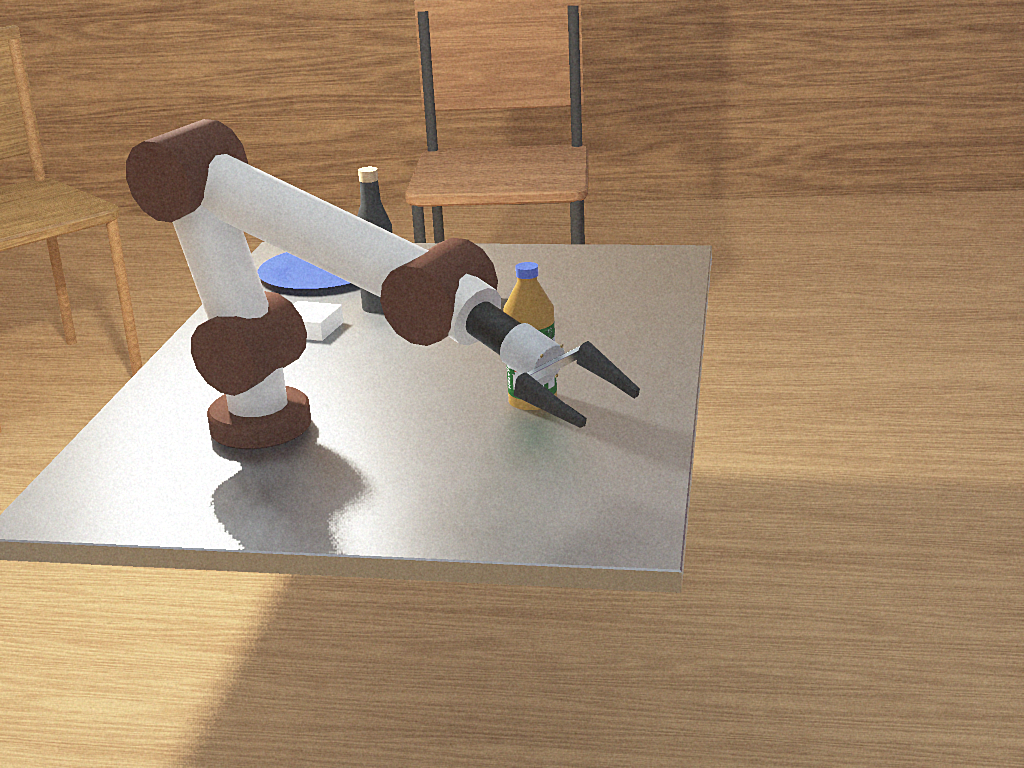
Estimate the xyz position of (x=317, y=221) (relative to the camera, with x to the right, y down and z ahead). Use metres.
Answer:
(-0.241, -0.201, 1.737)

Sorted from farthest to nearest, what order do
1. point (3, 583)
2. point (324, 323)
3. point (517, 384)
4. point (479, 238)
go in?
point (479, 238) → point (3, 583) → point (324, 323) → point (517, 384)

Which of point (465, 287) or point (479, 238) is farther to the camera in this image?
point (479, 238)

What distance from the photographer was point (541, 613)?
2.537m

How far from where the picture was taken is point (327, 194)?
4.776 meters

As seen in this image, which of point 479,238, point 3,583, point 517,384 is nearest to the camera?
point 517,384

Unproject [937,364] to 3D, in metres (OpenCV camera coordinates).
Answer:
(1.039, -0.048, 3.428)

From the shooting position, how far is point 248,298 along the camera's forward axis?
1.806 m

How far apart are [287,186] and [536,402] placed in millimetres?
437

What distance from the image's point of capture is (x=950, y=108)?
4.542m

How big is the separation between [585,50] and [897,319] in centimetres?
145.3

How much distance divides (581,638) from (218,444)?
866 mm

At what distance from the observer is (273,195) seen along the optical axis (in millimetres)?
1742

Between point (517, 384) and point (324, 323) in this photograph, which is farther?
point (324, 323)

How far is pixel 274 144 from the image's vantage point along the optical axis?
4.712 metres

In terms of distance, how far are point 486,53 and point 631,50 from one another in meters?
1.057

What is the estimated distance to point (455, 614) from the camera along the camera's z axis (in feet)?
8.357

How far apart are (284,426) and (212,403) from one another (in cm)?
12.3

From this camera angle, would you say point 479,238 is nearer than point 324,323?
No

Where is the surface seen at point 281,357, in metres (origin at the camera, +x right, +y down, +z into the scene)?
(-0.302, -0.035, 1.839)

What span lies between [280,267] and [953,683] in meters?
1.336

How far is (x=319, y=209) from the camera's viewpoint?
1746mm

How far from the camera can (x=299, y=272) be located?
96.45 inches
